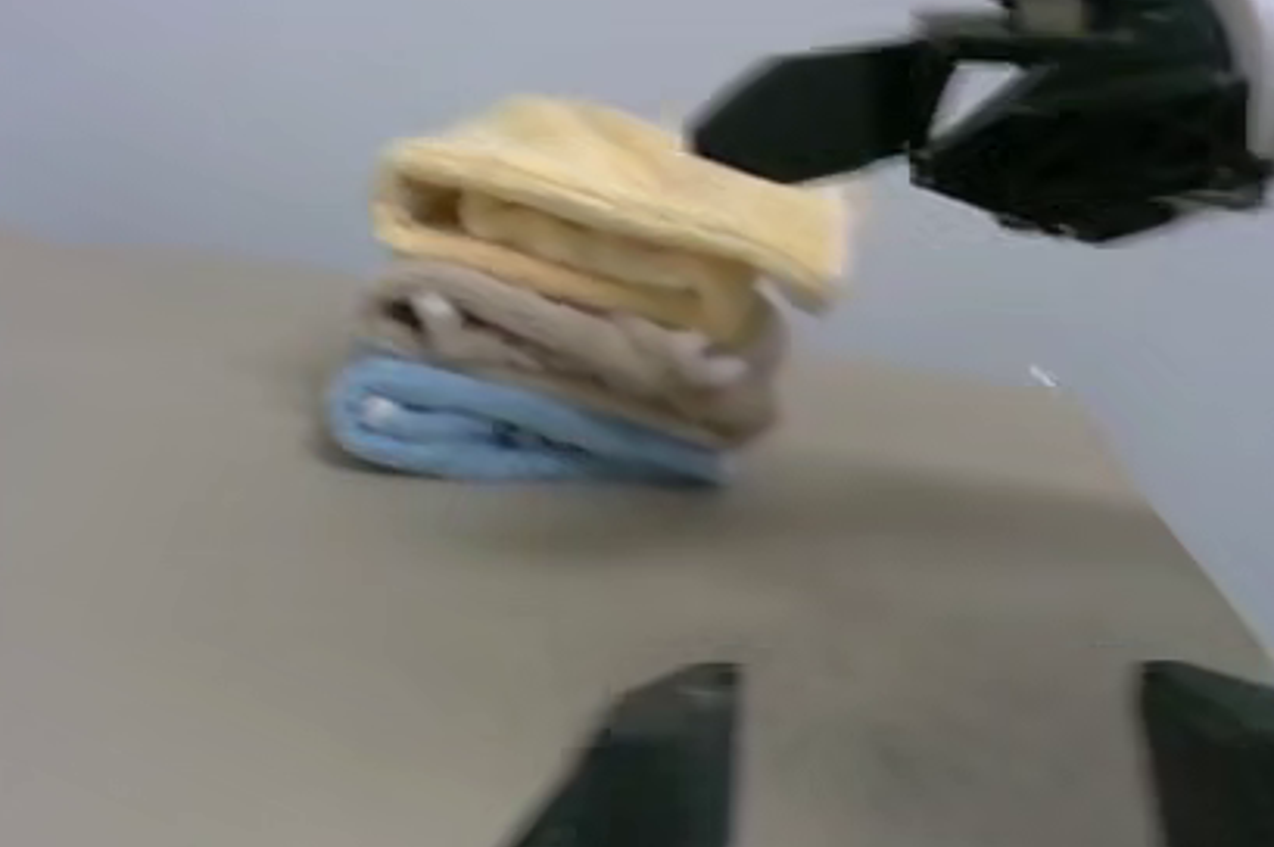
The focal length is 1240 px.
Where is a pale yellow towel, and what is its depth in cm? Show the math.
Position in the image: (593, 191)
Endpoints: (391, 149), (842, 273)
Size in the image = √((842 - 391)² + (273 - 149)²) = 468 px
Actual size ≈ 16.8 cm
Depth = focal length · actual size / size in the image = 1240 · 16.8 / 468 = 44.5 cm
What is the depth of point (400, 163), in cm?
44.4
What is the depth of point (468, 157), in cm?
43.9
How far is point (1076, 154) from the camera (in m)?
0.322
